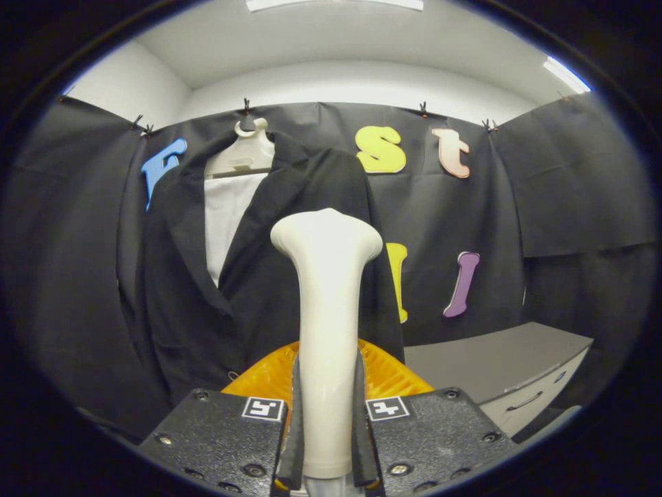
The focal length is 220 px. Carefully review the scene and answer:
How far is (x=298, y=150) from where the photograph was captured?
1.106ft

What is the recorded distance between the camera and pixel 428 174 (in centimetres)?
77.0

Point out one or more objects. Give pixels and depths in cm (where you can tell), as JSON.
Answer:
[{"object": "garment steamer", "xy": [327, 310], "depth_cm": 11.8}, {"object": "curved handle", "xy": [526, 400]}, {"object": "cream hanger", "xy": [245, 155]}, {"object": "white shirt panel", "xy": [228, 214], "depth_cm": 30.6}]

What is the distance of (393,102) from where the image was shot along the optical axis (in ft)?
2.71

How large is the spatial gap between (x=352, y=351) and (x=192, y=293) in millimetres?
266

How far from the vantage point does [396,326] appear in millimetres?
322

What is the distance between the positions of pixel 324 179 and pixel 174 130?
973 millimetres

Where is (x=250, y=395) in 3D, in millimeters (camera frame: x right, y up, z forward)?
(-34, -71, 69)

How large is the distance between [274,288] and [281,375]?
0.20 metres

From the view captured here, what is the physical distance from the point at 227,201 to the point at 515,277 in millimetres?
1108

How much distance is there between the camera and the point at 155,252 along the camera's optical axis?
0.917ft

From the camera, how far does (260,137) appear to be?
13.83 inches

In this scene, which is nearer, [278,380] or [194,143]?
[278,380]

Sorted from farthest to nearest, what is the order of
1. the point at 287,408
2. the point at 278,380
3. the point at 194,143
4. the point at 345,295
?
the point at 194,143
the point at 345,295
the point at 278,380
the point at 287,408

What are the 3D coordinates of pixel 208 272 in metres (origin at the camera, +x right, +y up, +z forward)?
(-0.170, -0.037, 0.273)

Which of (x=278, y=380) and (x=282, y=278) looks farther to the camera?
(x=282, y=278)

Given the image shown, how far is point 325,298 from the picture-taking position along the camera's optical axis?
0.12 metres

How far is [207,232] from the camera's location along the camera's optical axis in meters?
0.30
